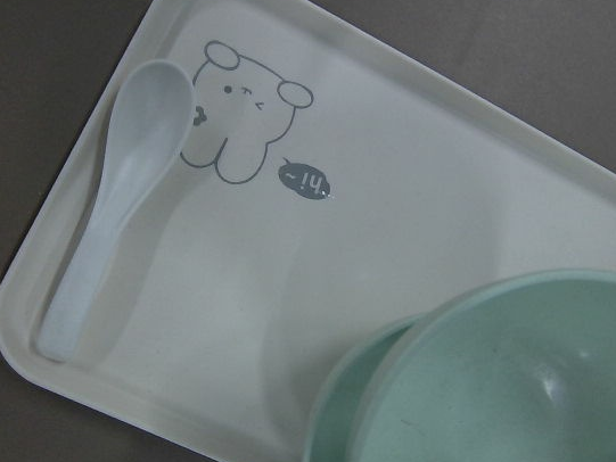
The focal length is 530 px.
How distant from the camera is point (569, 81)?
0.977ft

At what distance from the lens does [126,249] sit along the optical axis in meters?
0.26

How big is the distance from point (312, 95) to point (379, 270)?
0.10 metres

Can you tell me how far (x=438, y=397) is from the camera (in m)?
0.19

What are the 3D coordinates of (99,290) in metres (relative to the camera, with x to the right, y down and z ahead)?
(-0.100, 0.029, 0.255)

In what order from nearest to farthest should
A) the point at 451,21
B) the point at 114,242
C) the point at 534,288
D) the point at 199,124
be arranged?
the point at 534,288 < the point at 114,242 < the point at 199,124 < the point at 451,21

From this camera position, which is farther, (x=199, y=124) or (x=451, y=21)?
(x=451, y=21)

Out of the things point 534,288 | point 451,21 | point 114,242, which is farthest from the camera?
point 451,21

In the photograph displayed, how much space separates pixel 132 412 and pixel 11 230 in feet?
0.34

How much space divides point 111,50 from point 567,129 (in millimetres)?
248

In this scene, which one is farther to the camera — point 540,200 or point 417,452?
point 540,200

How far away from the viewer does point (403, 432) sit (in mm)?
187

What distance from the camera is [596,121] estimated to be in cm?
30.0

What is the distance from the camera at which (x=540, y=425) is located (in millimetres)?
197

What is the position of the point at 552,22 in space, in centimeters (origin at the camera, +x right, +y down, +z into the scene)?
(13.8, -11.8, 29.6)

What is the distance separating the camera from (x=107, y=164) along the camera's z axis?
24.3cm

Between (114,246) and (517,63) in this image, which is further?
(517,63)

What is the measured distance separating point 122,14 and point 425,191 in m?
0.18

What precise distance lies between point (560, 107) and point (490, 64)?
48mm

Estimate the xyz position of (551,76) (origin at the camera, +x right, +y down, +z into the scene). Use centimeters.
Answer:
(13.7, -8.7, 29.6)

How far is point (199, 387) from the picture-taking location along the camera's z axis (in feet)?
0.86

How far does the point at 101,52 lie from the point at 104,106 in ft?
0.10

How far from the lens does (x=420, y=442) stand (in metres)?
0.19
